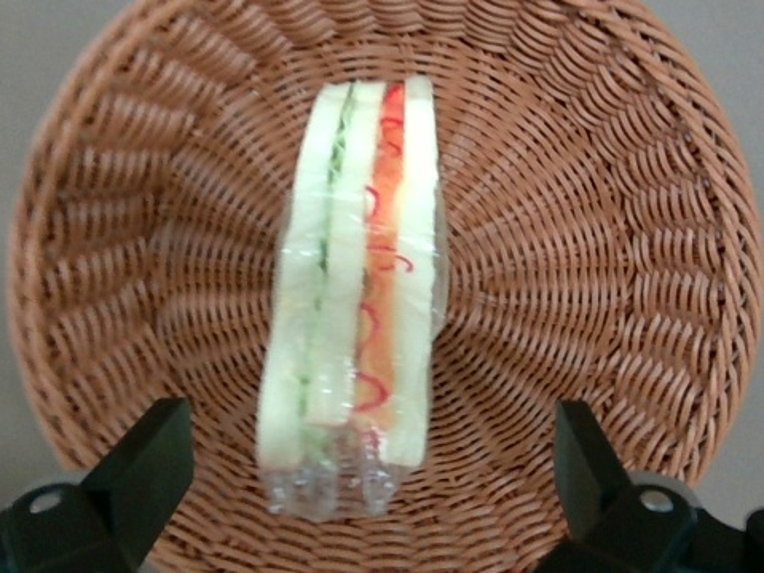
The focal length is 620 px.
With x growing to the right, is centre_x minus the basket near column 611, row 222's x less than zero?
yes
With the camera turning leftward, would whatever is at the centre of the current view leave the shot later or earlier than the basket near column 611, row 222?
later
